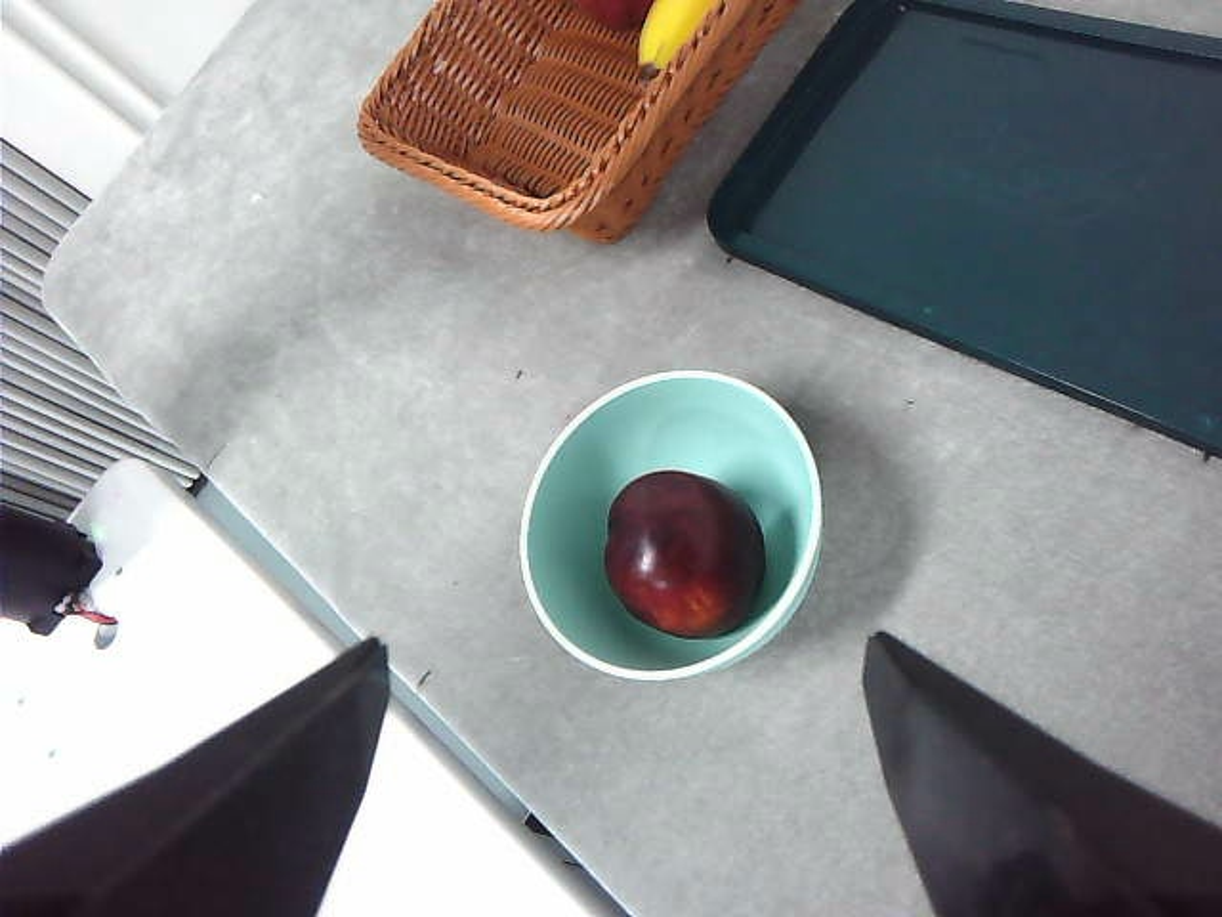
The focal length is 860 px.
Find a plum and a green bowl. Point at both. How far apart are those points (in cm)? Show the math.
Plum: pixel (686, 551), depth ≈ 30.9 cm
Green bowl: pixel (575, 480), depth ≈ 36.0 cm
Offset in the image plane ≈ 4.9 cm
Depth offset = 36.0 − 30.9 = 5.1 cm
Straight-line distance = √(offset in the image plane² + depth offset²) = √(4.9² + 5.1²) = 7.1 cm
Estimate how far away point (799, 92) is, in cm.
43.0
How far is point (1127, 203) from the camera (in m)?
0.341
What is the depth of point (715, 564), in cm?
31.0
